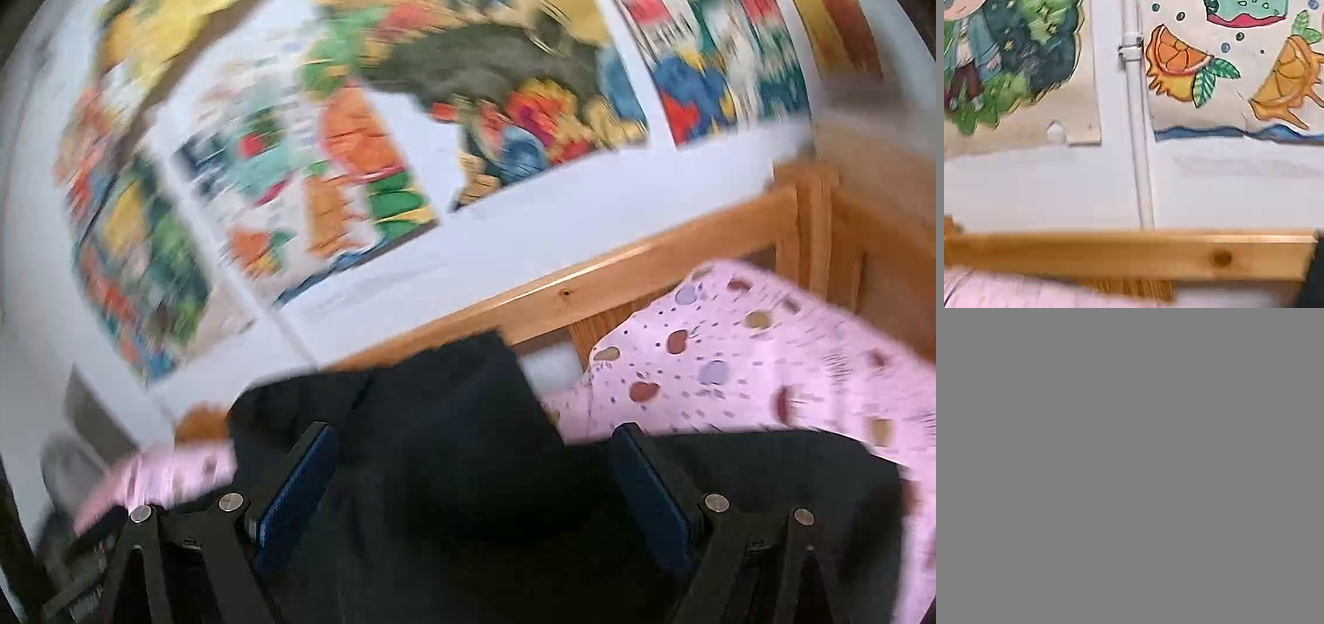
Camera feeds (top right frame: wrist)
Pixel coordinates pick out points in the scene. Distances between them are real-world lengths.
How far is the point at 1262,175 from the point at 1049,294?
0.272 meters

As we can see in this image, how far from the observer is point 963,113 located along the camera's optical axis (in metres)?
0.451

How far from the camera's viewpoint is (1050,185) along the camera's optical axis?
45.6 cm

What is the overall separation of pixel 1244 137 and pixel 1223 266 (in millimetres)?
143

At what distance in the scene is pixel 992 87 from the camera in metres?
0.430

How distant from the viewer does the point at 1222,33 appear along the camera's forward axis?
358mm

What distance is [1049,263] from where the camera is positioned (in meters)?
0.411

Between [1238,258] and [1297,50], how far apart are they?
0.764 ft

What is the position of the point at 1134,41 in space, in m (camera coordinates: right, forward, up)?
(-0.003, 0.380, 0.123)

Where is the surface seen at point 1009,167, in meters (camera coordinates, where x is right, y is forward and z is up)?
(-0.164, 0.460, -0.010)

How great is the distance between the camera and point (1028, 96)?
0.425 metres

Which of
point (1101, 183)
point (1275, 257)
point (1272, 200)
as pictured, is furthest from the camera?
point (1101, 183)

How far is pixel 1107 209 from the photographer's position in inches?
17.70

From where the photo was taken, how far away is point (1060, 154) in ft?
1.442

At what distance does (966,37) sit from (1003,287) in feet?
1.115

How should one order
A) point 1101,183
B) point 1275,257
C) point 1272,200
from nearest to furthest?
point 1275,257, point 1272,200, point 1101,183

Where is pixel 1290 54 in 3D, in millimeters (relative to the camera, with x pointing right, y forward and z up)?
(155, 346, 112)

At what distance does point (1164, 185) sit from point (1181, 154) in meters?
0.044

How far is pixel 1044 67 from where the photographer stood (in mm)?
410

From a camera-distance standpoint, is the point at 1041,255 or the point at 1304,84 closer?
the point at 1304,84

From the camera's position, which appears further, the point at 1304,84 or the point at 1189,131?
the point at 1189,131

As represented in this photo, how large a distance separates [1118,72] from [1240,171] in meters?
0.176
